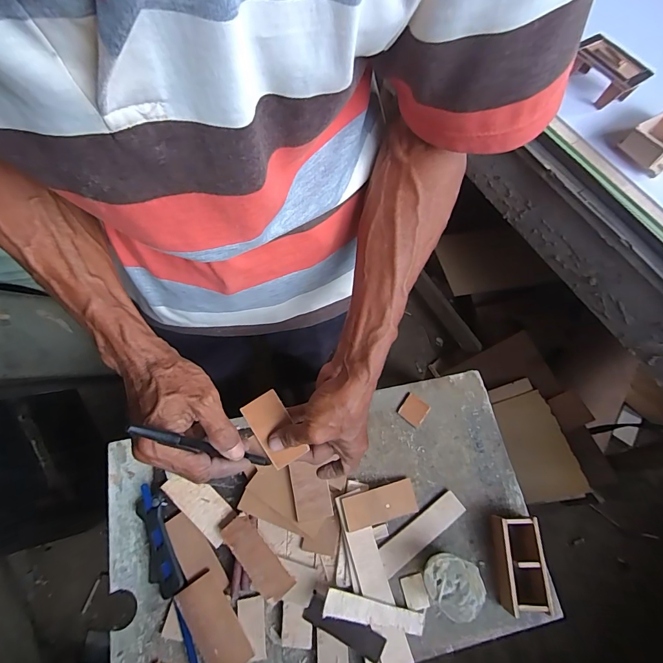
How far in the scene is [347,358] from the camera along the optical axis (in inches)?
13.46

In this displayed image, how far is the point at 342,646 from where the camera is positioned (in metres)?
0.46

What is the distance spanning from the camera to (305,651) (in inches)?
18.41

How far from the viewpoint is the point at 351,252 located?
0.40 metres

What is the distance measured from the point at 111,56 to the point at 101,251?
21.2 centimetres

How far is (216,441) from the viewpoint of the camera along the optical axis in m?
0.31

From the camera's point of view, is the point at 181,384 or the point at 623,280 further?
the point at 623,280

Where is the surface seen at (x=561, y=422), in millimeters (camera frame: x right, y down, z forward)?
(567, 223, 922)

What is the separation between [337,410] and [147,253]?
8.98 inches

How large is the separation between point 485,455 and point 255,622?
1.269 feet

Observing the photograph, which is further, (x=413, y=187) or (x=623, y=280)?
(x=623, y=280)

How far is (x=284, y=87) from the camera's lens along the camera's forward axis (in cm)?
18.7

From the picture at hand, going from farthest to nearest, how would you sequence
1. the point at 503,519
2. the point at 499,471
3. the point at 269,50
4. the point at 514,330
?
1. the point at 514,330
2. the point at 499,471
3. the point at 503,519
4. the point at 269,50

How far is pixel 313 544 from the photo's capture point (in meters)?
0.50

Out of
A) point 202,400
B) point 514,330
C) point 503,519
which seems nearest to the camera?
point 202,400

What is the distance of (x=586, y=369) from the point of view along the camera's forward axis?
1.22m

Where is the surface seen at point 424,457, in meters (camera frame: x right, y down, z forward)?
(0.139, 0.189, 0.562)

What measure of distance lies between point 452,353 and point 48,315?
3.654 feet

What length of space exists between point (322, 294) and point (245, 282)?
10.4cm

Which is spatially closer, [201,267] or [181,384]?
[181,384]

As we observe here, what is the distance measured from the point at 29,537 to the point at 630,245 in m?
1.08

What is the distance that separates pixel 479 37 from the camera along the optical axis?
0.630ft

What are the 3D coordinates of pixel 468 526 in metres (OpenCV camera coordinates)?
(0.194, 0.278, 0.533)
